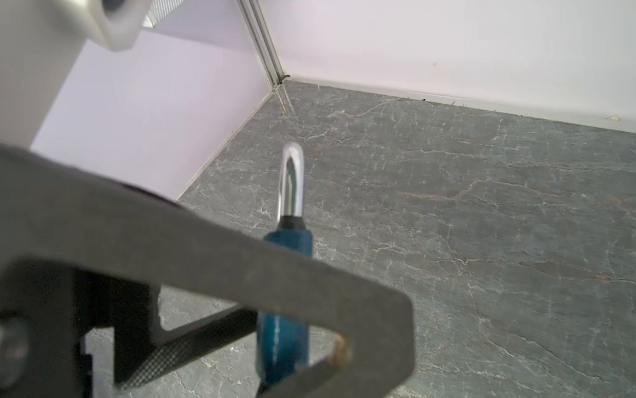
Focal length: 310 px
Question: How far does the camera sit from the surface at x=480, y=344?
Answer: Roughly 35.1 cm.

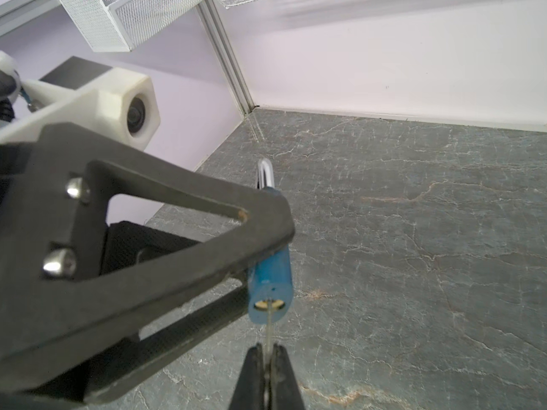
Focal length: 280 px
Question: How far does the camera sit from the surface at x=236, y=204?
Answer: Roughly 9.2 cm.

